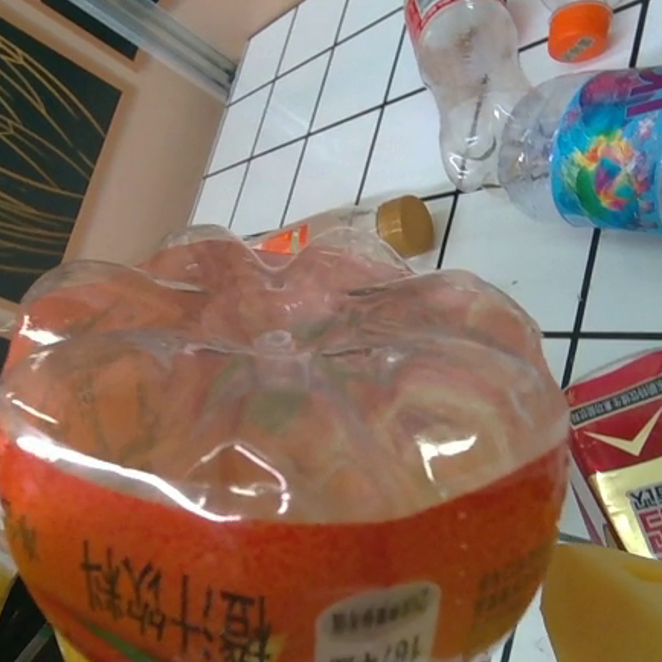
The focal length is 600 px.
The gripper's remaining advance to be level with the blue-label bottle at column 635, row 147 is 7in.
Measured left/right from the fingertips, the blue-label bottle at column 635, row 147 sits 6in right.
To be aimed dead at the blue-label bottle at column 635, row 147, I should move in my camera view up.
